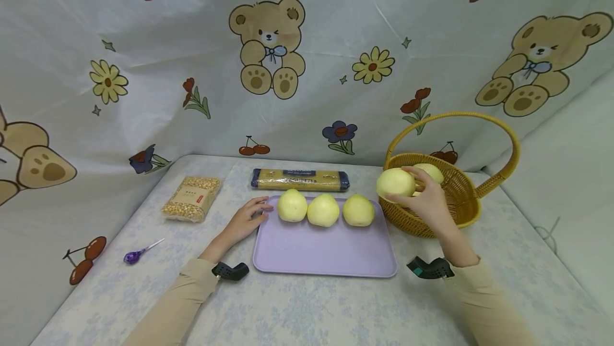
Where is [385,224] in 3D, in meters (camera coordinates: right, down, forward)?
(0.196, 0.139, 0.544)

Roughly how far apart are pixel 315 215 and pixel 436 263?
25.0 cm

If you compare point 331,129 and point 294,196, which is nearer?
point 294,196

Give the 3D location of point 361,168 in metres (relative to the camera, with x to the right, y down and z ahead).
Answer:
(0.180, -0.014, 0.712)

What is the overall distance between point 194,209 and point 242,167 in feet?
0.71

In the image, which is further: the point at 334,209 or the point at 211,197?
the point at 211,197

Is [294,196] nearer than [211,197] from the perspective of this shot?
Yes

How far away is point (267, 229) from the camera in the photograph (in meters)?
0.53

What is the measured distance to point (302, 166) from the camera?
27.68 inches

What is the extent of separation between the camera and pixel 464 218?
535 millimetres

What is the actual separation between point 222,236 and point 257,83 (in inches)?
16.66

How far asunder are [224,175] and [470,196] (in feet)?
2.16

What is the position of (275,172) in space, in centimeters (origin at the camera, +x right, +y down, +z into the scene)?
(-8.2, -0.3, 64.6)

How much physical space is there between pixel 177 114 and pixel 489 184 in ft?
2.52

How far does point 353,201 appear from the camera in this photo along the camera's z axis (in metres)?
0.54

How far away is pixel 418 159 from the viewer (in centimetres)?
65.4

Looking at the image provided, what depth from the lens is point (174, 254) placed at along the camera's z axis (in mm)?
484

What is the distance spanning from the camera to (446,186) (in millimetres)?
641

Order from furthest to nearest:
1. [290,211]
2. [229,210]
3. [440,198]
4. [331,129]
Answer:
[331,129], [229,210], [290,211], [440,198]

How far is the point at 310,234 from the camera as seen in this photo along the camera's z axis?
52.8 cm

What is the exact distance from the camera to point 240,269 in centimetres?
43.2

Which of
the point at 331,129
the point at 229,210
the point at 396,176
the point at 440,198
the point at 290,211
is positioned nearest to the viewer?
the point at 440,198

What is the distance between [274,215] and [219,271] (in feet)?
0.60
